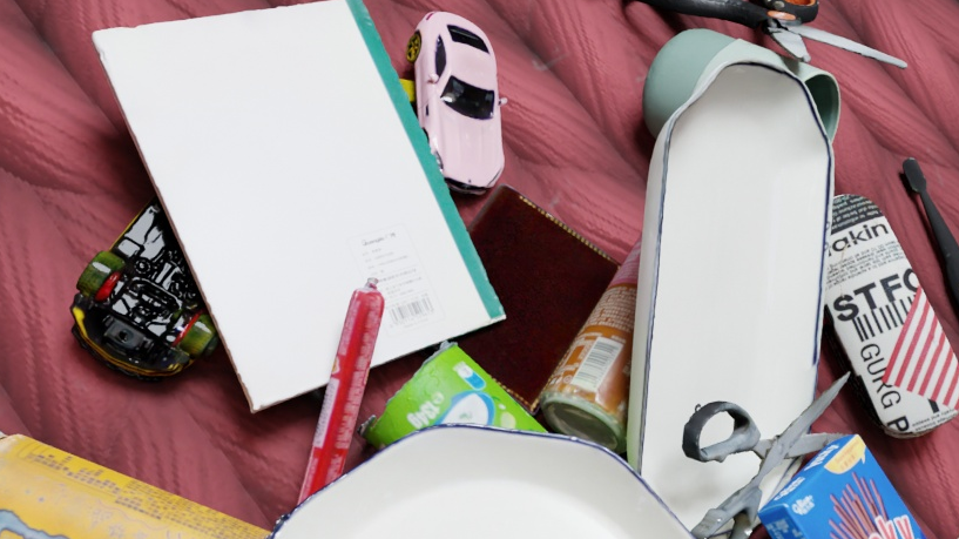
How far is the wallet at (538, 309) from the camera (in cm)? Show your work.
Edge pixels: (559, 219), (472, 357)
Physical span ≈ 9.6 cm
Span in pixels = √((559 - 472)² + (357 - 219)²) = 163 px
Focal length ≈ 1080 px
Distance from the camera = focal length · physical span / span in pixels = 1080 · 9.6 / 163 = 63.6 cm
